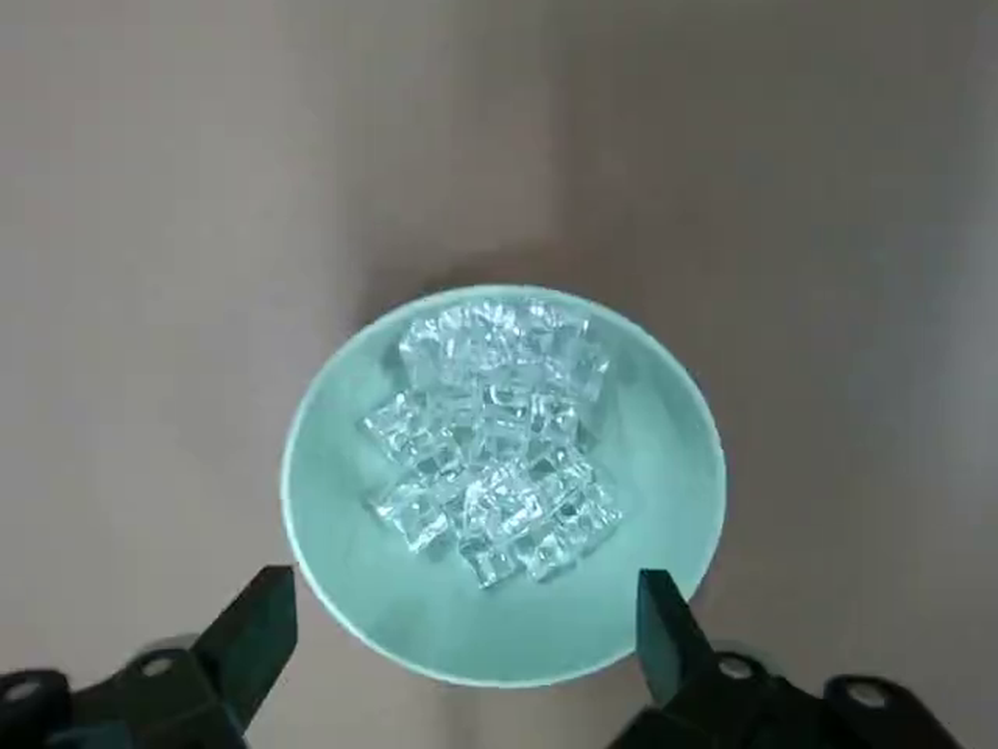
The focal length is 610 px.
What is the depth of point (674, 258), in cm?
21.5
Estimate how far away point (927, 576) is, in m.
0.24
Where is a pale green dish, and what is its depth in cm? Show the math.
Pixel: (686, 501)
Edge pixels: (281, 486), (725, 486)
Size in pixels = 725 - 281 = 444 px
Real size ~ 13.3 cm
Distance from the camera = focal length * real size / size in pixels = 610 * 13.3 / 444 = 18.3 cm
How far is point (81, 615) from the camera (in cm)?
25.1
